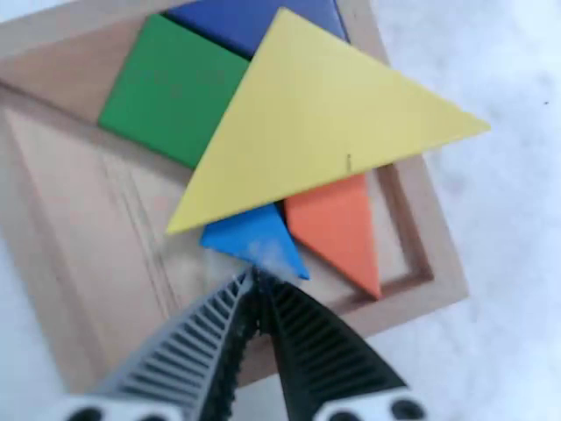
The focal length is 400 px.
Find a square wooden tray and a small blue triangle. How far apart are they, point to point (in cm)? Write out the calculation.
Square wooden tray: pixel (78, 262), depth ≈ 10.9 cm
Small blue triangle: pixel (255, 241), depth ≈ 10.9 cm
Difference across the image ≈ 4.9 cm
Depth difference = 10.9 - 10.9 = 0.0 cm
Straight-line distance = √(difference across the image² + depth difference²) = √(4.9² + 0.0²) = 4.9 cm
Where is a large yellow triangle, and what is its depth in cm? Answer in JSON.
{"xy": [325, 132], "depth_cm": 10.0}
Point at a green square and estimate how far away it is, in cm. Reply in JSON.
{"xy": [175, 87], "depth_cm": 10.4}
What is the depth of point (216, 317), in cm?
9.9
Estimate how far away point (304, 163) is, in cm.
10.0
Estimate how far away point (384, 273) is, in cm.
11.6
